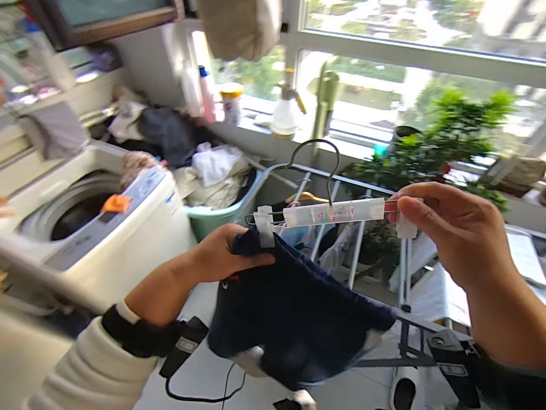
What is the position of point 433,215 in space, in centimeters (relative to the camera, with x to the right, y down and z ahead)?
(15.3, 1.0, 22.7)

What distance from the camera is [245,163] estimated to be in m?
1.422

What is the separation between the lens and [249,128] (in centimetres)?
138.3

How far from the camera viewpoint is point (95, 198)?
107.4 cm

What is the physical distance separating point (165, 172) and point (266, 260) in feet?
2.588

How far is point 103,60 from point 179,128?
0.551 m

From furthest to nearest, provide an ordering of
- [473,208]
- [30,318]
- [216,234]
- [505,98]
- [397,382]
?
[397,382]
[30,318]
[505,98]
[216,234]
[473,208]

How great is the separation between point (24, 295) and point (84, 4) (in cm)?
144.9

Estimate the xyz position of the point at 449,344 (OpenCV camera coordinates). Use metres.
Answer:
(0.183, 0.145, 0.248)

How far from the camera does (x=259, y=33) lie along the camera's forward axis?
0.448m

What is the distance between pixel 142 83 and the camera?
142.0cm

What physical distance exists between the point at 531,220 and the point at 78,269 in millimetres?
2077

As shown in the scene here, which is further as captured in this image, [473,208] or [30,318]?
[30,318]

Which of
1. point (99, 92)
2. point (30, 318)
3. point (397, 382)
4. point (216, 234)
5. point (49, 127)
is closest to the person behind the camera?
point (216, 234)

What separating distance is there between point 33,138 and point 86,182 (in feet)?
0.843

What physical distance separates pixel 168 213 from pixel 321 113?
0.831 meters

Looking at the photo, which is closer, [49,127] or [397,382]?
[49,127]

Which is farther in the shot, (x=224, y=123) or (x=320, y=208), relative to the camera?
(x=224, y=123)

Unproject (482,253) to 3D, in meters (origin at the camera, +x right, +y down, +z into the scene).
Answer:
(0.181, 0.042, 0.207)

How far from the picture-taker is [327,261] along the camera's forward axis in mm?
892

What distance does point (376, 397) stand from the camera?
111.2 centimetres

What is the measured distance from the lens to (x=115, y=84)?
4.430 feet

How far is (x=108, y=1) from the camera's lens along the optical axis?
1327 millimetres
